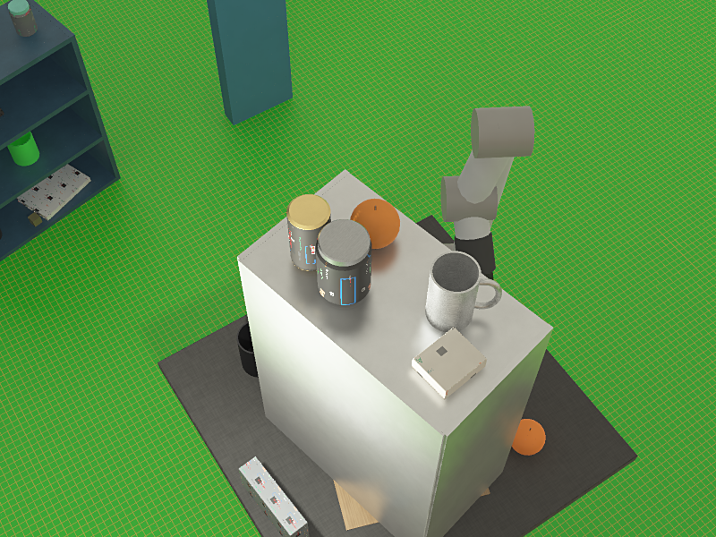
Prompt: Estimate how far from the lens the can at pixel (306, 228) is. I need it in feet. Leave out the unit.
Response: 5

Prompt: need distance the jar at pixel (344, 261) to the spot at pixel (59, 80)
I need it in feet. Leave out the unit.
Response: 7

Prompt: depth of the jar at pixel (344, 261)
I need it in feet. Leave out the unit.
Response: 5

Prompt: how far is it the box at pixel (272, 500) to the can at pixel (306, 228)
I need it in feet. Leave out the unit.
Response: 2

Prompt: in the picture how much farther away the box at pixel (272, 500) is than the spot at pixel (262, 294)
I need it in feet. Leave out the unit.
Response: 1

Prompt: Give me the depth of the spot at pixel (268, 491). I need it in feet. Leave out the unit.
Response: 6

